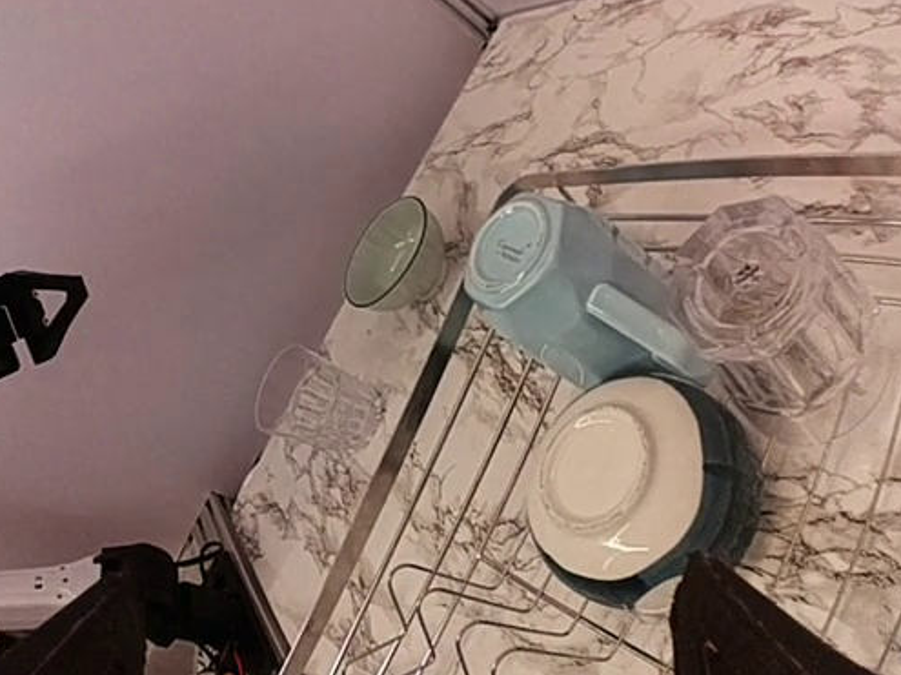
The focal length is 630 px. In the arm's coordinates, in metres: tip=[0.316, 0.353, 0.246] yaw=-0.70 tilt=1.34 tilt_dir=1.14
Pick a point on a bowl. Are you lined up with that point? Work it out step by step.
Bowl: at (645, 477)
Going straight down, the gripper lands at: (800, 655)
Gap right in the image ≈ -0.019 m
Gap up in the image ≈ 0.079 m
Image right, in the arm's axes = (cos(yaw), sin(yaw)) = (cos(-0.70), sin(-0.70)) = (0.765, -0.644)
Image up, in the arm's axes = (-sin(yaw), cos(yaw)) = (0.644, 0.765)
Move = gap right × image right + gap up × image up = -0.019 × (0.765, -0.644) + 0.079 × (0.644, 0.765) = (0.036, 0.073) m
Target = tip + move = (0.316, 0.353) + (0.036, 0.073) = (0.352, 0.426) m
Length of the move = √(0.036² + 0.073²) = 0.081 m
Lined up (within 0.02 m)? 0.081 ≥ 0.02, so no
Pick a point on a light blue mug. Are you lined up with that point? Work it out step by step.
Light blue mug: at (556, 281)
Going straight down, the gripper lands at: (800, 655)
Gap right in the image ≈ -0.018 m
Gap up in the image ≈ 0.161 m
Image right, in the arm's axes = (cos(yaw), sin(yaw)) = (cos(-0.70), sin(-0.70)) = (0.765, -0.644)
Image up, in the arm's axes = (-sin(yaw), cos(yaw)) = (0.644, 0.765)
Move = gap right × image right + gap up × image up = -0.018 × (0.765, -0.644) + 0.161 × (0.644, 0.765) = (0.090, 0.135) m
Target = tip + move = (0.316, 0.353) + (0.090, 0.135) = (0.406, 0.488) m
Length of the move = √(0.090² + 0.135²) = 0.162 m
Lined up (within 0.02 m)? 0.162 ≥ 0.02, so no
